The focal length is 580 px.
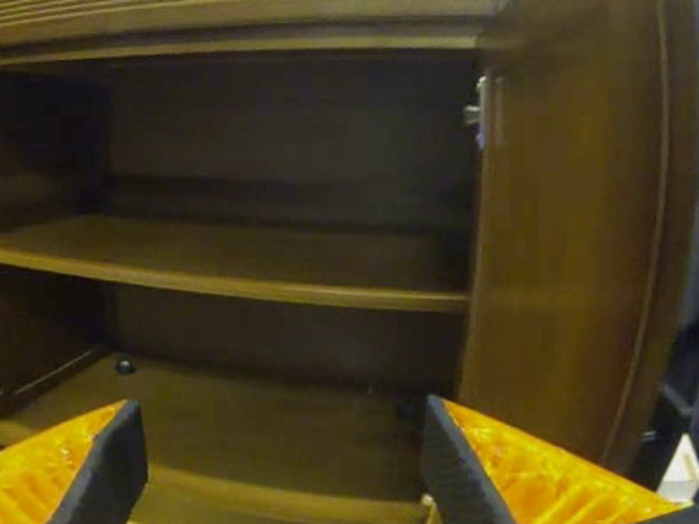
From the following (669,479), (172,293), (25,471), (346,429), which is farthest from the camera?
(172,293)

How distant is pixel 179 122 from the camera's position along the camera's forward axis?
0.740 meters

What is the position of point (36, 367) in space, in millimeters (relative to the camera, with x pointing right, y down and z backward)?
(-415, 180, -673)

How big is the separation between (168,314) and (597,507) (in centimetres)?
80.8

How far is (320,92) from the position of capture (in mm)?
704

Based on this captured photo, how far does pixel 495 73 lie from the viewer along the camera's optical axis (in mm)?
327

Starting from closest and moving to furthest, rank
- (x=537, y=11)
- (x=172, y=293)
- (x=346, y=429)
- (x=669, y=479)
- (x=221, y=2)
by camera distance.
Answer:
(x=537, y=11)
(x=221, y=2)
(x=669, y=479)
(x=346, y=429)
(x=172, y=293)

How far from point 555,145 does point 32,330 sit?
685 millimetres

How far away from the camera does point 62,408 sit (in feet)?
2.151

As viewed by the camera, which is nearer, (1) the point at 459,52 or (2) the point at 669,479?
(1) the point at 459,52

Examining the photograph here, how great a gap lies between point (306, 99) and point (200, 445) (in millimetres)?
512

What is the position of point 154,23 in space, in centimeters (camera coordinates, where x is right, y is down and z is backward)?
(-15.0, -20.7, -38.2)

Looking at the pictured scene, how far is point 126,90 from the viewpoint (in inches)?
28.96

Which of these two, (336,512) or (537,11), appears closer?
(537,11)

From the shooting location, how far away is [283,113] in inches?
28.31

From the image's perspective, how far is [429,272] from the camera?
1.602 feet

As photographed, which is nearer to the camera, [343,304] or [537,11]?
[537,11]

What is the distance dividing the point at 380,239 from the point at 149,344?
1.487 feet

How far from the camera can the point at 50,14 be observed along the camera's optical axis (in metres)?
0.392

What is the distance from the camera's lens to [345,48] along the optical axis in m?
0.380

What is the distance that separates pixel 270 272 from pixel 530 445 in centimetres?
36.9

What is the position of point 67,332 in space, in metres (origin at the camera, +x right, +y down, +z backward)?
(-0.400, 0.129, -0.742)

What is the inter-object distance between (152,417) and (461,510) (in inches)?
25.25
